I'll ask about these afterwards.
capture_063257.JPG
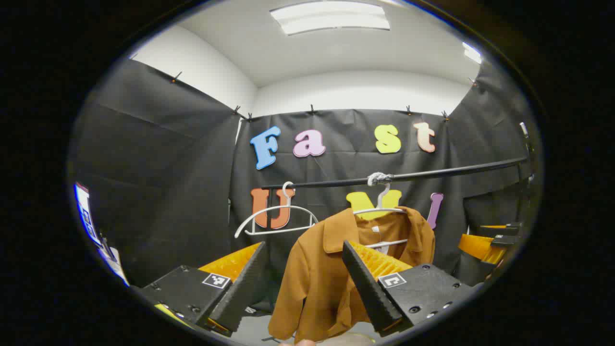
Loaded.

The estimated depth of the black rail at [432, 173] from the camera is 22 cm.
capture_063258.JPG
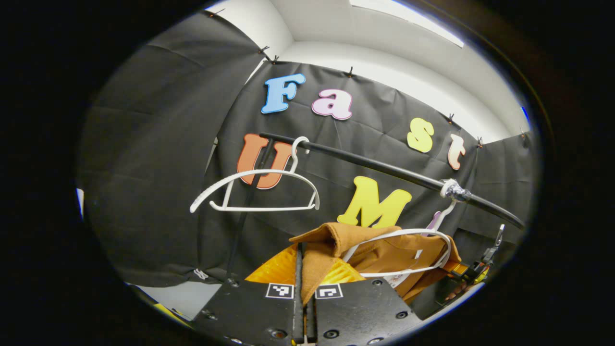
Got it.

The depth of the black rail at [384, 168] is 21 cm.
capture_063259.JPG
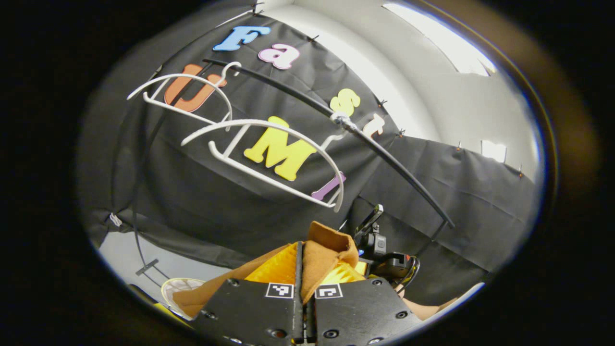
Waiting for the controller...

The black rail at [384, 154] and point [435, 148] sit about 80 cm from each other.
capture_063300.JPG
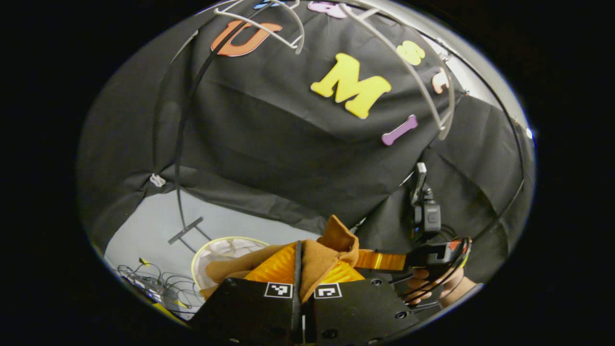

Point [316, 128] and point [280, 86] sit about 27 cm from each other.
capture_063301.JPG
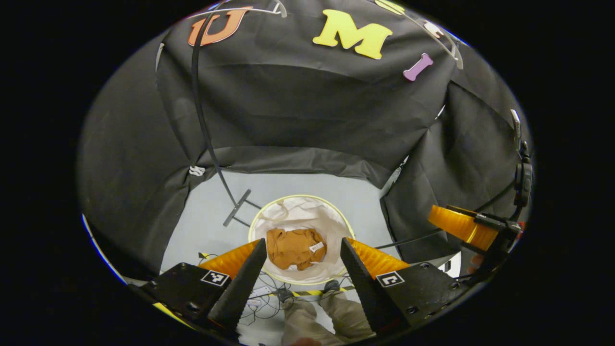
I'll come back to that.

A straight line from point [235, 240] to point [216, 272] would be 91 cm long.
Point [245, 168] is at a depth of 107 cm.
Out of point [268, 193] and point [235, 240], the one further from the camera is point [268, 193].
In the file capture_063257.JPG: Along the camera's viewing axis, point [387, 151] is 81 cm out.
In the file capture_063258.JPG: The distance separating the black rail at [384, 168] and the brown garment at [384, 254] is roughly 14 cm.
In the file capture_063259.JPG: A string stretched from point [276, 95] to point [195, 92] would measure 42 cm.
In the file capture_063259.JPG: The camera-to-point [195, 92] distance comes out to 48 cm.
